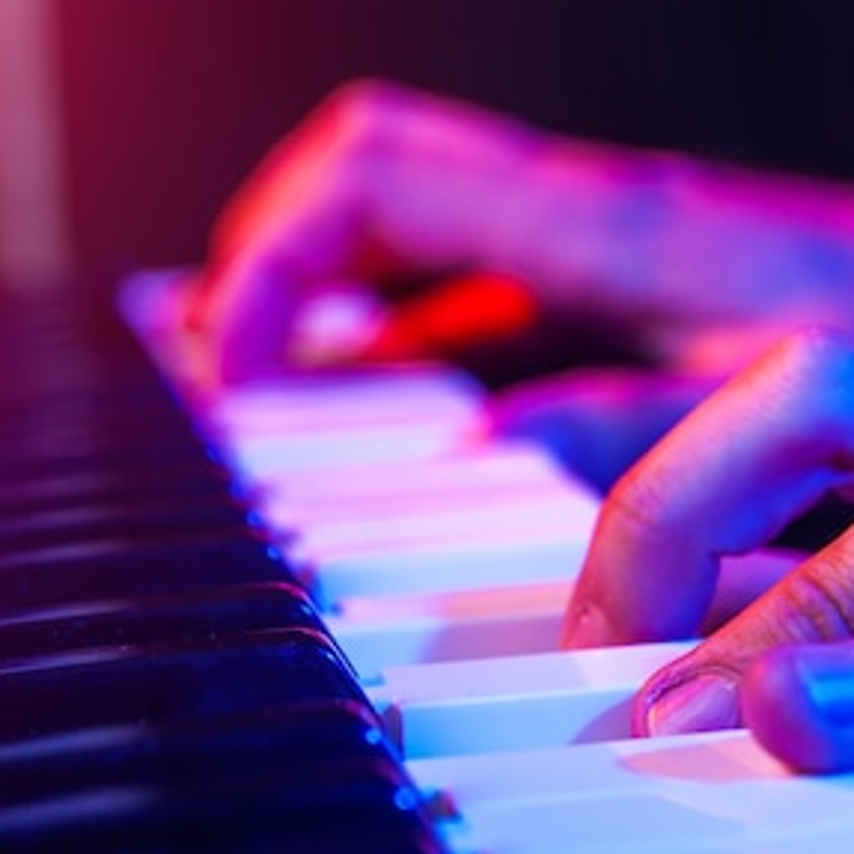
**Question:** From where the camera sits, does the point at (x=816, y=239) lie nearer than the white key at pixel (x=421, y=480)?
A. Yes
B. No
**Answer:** B.

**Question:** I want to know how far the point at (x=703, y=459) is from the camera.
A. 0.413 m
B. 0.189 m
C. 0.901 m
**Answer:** A.

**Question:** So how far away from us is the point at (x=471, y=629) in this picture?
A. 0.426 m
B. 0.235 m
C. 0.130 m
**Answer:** A.

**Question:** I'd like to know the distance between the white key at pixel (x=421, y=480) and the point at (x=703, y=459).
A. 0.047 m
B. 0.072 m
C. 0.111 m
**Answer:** C.

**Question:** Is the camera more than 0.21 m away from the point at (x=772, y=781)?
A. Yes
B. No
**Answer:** A.

